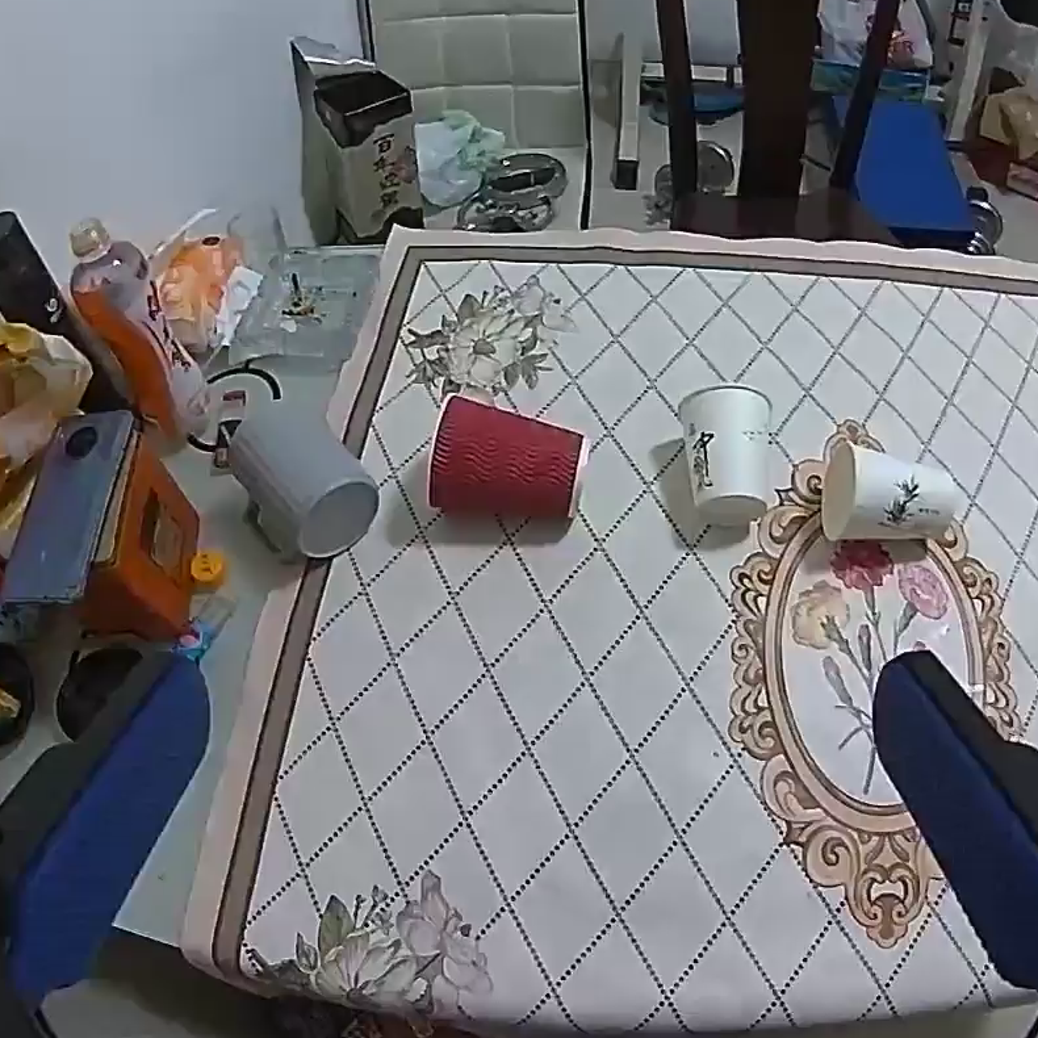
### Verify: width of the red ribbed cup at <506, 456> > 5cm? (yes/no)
yes

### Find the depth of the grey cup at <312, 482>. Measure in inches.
21.5

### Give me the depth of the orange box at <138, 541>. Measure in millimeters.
508

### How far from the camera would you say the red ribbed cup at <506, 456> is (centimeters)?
55.9

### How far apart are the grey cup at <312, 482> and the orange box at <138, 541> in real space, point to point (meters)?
0.133

